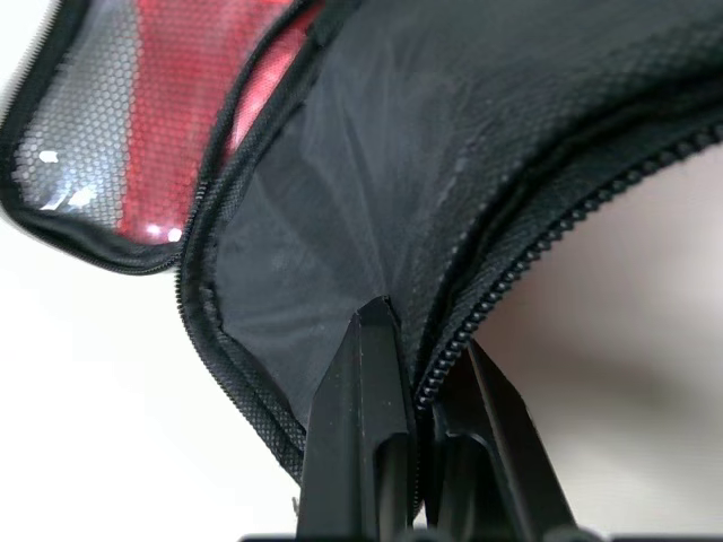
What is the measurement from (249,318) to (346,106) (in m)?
0.071

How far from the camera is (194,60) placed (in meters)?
0.159

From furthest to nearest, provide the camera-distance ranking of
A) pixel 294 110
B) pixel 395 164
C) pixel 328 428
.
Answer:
pixel 294 110 → pixel 395 164 → pixel 328 428

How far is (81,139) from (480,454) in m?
0.181

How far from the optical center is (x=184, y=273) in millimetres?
149

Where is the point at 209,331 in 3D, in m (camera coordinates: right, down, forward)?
(-0.045, 0.019, 0.137)

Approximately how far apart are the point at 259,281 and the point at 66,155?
0.333 feet

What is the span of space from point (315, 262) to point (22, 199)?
132 millimetres

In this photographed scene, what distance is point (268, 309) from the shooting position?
0.133 meters

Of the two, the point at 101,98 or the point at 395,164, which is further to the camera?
the point at 101,98

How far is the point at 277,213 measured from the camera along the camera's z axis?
0.466 feet

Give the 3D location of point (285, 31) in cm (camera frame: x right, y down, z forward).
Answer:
(-2.4, -8.2, 15.1)

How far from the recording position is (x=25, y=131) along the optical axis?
170 mm

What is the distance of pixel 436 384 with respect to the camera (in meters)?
0.066

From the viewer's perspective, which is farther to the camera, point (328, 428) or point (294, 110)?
point (294, 110)

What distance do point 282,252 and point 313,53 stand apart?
6.9 cm

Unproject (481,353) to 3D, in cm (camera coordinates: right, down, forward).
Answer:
(2.0, 1.3, 7.1)

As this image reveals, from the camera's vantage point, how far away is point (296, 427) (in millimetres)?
112

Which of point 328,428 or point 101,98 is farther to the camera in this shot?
point 101,98

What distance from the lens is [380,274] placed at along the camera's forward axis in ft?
0.346

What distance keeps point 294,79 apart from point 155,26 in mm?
59

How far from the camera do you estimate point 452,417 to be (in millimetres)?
62

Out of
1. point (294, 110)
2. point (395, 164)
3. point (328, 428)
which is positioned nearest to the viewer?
point (328, 428)
